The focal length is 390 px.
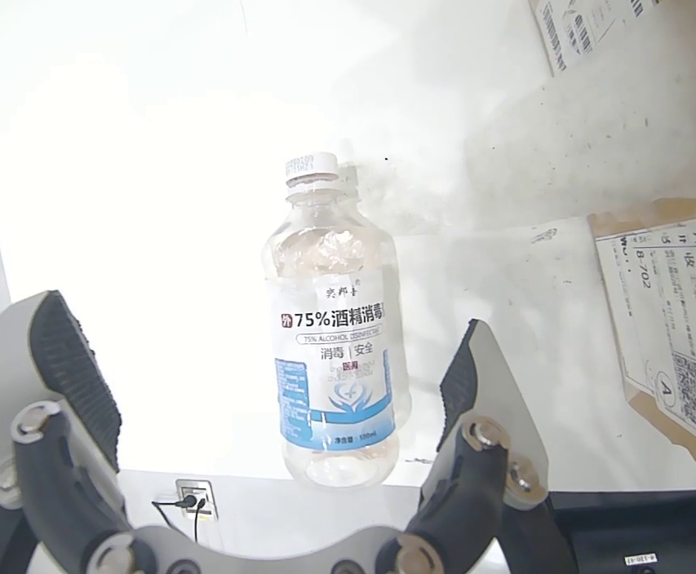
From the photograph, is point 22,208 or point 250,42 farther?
point 22,208

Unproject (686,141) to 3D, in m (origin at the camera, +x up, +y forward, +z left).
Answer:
(0.046, 0.138, -0.107)

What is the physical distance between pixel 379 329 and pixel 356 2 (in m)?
0.191

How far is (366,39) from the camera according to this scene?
234 millimetres

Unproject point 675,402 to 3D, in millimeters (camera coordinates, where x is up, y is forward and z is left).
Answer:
(-49, 180, -137)

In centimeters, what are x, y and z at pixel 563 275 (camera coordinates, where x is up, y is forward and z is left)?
(0.6, 23.0, -11.4)

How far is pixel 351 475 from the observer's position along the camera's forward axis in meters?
0.201

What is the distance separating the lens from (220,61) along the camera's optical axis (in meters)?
0.251

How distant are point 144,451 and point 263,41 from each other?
32.1 cm

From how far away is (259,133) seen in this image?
0.824ft

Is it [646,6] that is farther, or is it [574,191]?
[574,191]

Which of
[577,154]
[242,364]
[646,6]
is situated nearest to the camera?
[646,6]

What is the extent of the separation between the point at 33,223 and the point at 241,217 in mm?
205

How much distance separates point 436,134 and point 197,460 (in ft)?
0.926

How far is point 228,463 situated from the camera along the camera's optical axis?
281mm

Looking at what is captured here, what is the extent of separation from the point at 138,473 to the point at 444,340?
0.894ft

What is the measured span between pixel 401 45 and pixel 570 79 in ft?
0.291

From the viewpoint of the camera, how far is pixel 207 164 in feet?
0.853

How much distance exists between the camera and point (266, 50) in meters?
0.245

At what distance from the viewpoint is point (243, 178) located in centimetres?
25.6

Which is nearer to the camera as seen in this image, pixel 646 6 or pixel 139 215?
pixel 646 6

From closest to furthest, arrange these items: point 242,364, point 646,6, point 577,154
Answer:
point 646,6, point 577,154, point 242,364

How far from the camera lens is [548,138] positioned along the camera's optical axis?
0.735ft
